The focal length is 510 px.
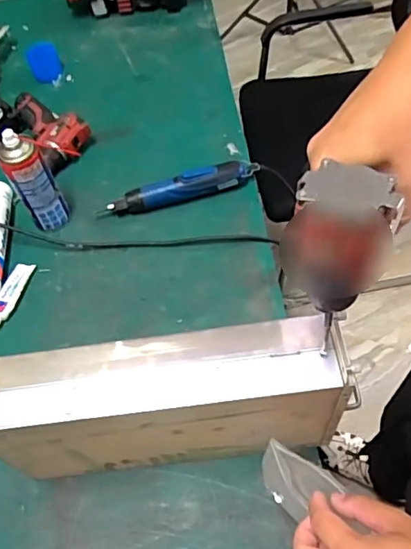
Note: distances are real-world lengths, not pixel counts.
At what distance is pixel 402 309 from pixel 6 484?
1.259 meters

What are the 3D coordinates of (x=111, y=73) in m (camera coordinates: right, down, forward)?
(-0.201, -0.419, 1.125)

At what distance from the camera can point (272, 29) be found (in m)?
1.463

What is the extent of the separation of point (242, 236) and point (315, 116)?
2.036 ft

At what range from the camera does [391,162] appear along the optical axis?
14.02 inches

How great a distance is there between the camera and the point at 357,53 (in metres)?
2.288

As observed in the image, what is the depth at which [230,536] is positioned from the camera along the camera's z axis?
1.960 feet

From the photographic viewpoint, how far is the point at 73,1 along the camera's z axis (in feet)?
3.922

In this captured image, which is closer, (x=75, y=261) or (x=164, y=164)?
(x=75, y=261)

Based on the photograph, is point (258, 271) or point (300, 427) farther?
point (258, 271)

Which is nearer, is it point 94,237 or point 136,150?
point 94,237

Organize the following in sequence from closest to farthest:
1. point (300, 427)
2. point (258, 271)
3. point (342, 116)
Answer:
1. point (342, 116)
2. point (300, 427)
3. point (258, 271)

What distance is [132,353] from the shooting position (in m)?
0.514

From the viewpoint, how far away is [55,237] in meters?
0.878

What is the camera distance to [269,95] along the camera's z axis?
1.441 m

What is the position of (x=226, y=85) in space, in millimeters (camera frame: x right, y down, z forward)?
(41, -374, 1079)

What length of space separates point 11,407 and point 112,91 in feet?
2.551

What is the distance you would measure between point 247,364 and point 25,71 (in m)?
0.916

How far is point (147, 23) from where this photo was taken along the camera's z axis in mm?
1209

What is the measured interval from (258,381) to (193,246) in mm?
393

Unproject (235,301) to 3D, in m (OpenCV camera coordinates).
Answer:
(0.045, 0.044, 0.777)

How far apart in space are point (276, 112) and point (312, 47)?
3.543 feet

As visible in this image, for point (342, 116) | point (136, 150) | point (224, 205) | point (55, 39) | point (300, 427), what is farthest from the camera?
point (55, 39)
